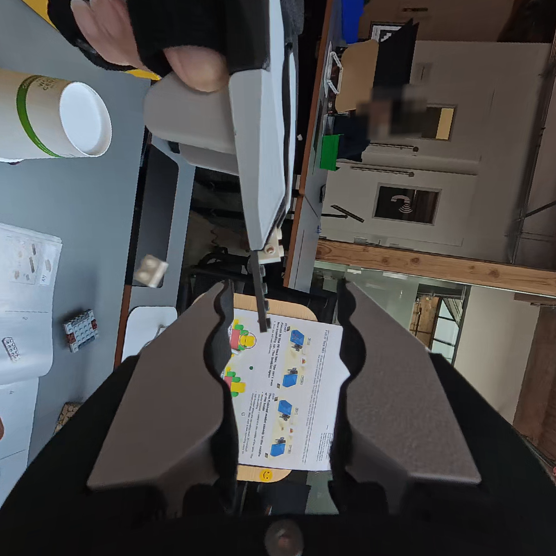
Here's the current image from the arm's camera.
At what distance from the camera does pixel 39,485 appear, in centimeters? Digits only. 5.9
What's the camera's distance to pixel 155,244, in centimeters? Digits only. 67.0
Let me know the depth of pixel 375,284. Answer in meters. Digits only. 4.183
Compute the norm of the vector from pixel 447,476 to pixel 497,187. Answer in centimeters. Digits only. 528.3
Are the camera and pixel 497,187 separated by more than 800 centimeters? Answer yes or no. no
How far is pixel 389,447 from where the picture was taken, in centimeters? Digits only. 6.4
